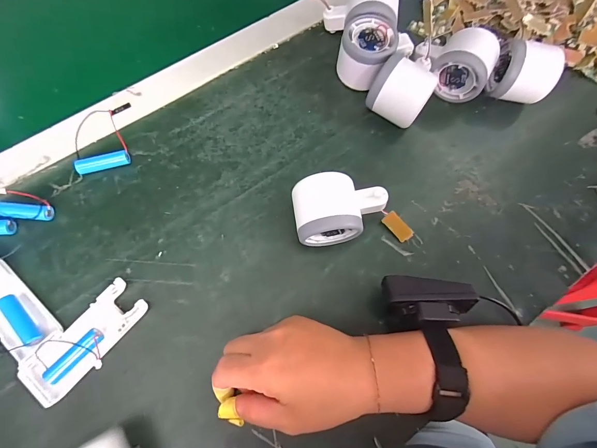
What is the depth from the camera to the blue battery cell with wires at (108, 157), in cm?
33.5
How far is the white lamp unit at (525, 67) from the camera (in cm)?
35.5
